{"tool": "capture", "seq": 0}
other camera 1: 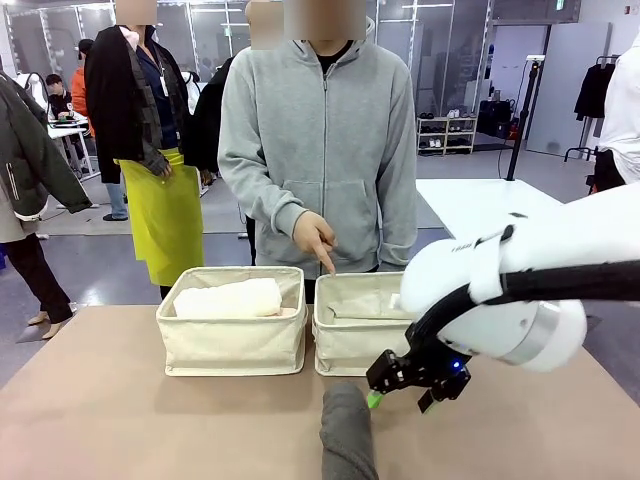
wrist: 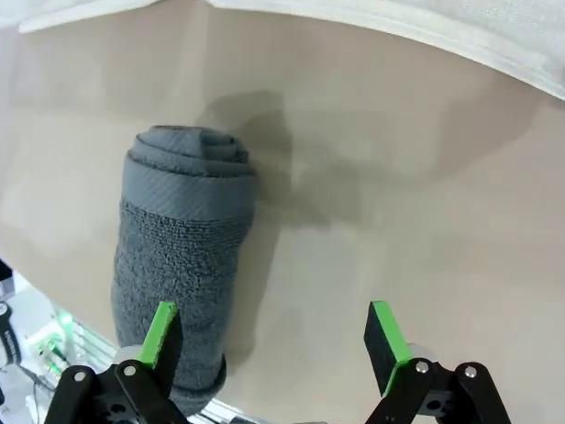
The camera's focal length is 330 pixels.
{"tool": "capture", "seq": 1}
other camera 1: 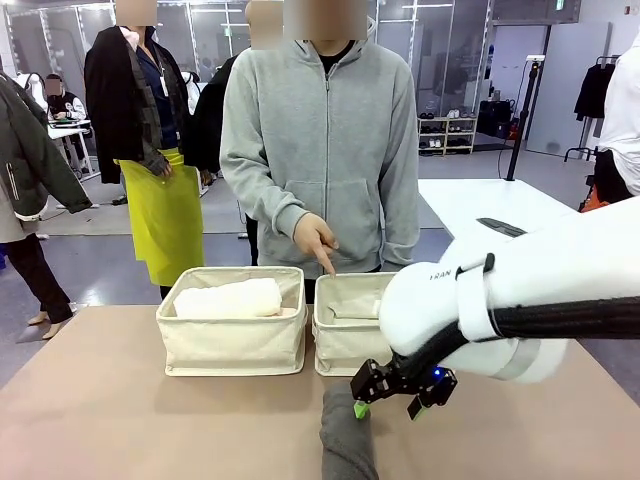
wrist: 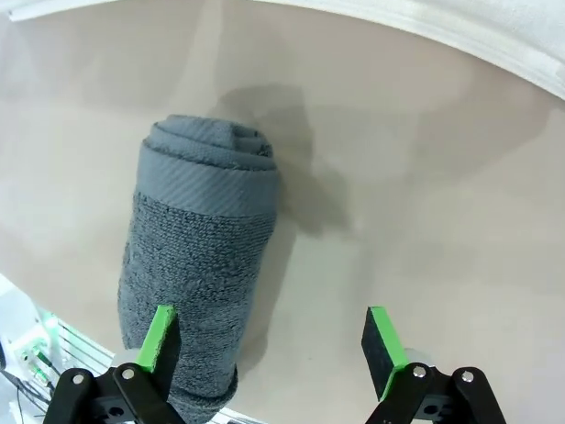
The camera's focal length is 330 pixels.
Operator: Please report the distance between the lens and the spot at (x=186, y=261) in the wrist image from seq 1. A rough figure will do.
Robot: 15 cm, roughly.
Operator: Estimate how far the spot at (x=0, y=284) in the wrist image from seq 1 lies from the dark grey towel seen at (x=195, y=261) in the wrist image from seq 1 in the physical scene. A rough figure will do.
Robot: roughly 64 cm
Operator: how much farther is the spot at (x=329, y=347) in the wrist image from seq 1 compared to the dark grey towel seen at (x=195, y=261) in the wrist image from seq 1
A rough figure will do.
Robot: Just about 7 cm.
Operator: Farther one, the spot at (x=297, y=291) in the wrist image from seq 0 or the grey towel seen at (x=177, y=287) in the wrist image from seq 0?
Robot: The spot at (x=297, y=291) in the wrist image from seq 0 is farther.
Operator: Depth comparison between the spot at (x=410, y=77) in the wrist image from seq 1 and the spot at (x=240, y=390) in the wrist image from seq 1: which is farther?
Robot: The spot at (x=240, y=390) in the wrist image from seq 1 is further.
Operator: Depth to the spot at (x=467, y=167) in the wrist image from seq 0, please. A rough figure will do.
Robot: It's about 18 cm away.
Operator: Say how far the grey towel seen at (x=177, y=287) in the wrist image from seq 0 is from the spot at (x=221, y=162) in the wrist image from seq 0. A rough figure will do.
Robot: Around 7 cm, point to point.
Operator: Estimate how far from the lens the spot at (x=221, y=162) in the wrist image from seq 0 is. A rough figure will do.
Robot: I'd say 16 cm.
